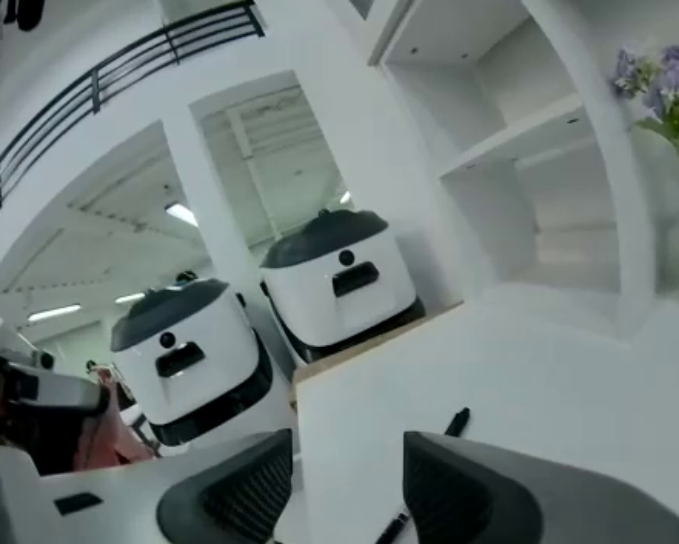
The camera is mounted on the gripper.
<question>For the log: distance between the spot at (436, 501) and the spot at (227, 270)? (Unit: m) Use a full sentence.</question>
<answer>The Euclidean distance from the spot at (436, 501) to the spot at (227, 270) measures 1.529 meters.</answer>
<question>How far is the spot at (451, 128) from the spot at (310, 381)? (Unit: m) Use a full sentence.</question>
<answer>The straight-line distance between the spot at (451, 128) and the spot at (310, 381) is 0.537 meters.</answer>
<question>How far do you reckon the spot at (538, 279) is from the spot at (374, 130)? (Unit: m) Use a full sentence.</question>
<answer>The distance of the spot at (538, 279) from the spot at (374, 130) is about 0.911 meters.</answer>
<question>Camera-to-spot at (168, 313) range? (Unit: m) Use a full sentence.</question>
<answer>The depth at the spot at (168, 313) is 0.655 meters.</answer>
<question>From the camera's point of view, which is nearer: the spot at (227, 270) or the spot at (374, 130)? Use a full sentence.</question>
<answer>When the spot at (227, 270) and the spot at (374, 130) are compared by distance to the camera, the closer is the spot at (374, 130).</answer>
